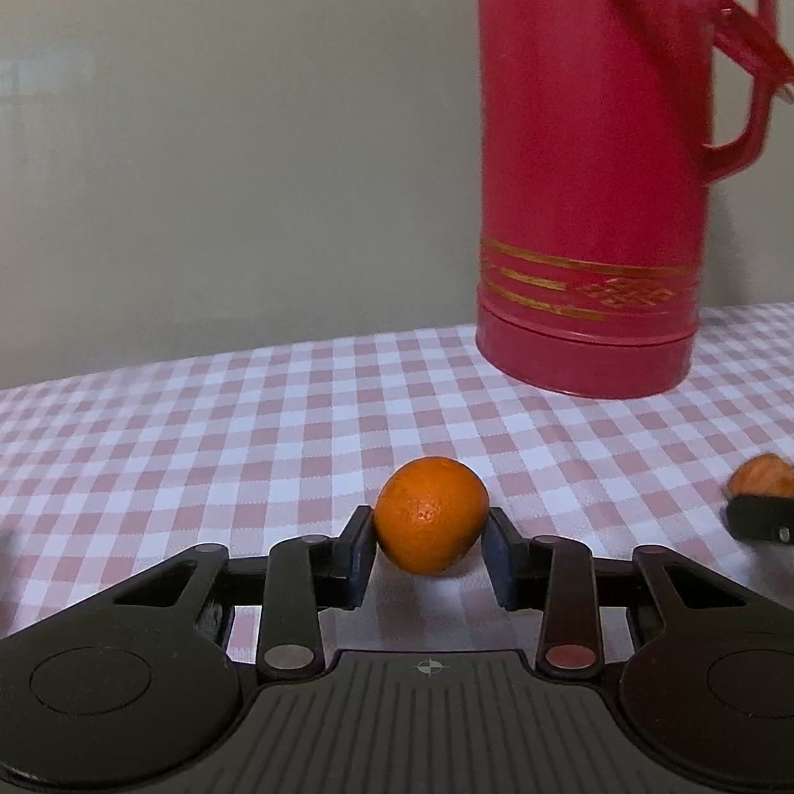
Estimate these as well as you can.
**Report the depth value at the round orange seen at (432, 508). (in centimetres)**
13.2 cm

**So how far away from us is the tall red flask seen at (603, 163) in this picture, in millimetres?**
202 mm

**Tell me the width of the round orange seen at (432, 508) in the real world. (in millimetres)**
31 mm

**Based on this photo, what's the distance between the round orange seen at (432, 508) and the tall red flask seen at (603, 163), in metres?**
0.182 m

